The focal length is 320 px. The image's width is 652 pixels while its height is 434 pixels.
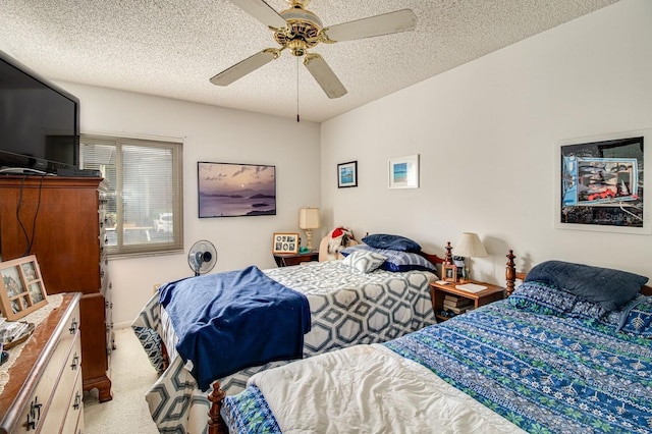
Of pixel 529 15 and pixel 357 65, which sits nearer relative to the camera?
pixel 529 15

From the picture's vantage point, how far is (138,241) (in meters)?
3.67

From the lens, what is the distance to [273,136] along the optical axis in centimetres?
455

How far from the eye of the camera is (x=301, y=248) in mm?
4574

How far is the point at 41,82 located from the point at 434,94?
319 centimetres

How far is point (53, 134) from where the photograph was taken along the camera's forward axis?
7.23 feet

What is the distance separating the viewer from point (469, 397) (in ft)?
3.74

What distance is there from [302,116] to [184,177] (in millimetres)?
1845

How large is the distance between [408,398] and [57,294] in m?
2.08

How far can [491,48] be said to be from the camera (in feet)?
8.66

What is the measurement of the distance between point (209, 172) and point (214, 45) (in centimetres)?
185

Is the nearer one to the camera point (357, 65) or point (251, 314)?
point (251, 314)

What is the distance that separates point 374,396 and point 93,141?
3.78 m

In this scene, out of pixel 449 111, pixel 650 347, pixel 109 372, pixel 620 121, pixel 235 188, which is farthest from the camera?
pixel 235 188

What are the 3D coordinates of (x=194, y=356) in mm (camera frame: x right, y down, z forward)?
(-692, 729, 1661)

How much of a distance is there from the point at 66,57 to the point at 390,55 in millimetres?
2764

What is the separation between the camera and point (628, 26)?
6.60 feet

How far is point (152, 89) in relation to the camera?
3443mm

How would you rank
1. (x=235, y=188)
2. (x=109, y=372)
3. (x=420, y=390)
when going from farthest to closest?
(x=235, y=188)
(x=109, y=372)
(x=420, y=390)

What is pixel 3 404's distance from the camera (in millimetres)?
853

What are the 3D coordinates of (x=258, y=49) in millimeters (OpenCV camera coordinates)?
(-552, -1366, 2582)

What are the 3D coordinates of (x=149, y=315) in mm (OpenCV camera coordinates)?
(-1406, 782, 2521)

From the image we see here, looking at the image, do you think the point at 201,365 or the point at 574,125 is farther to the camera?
the point at 574,125
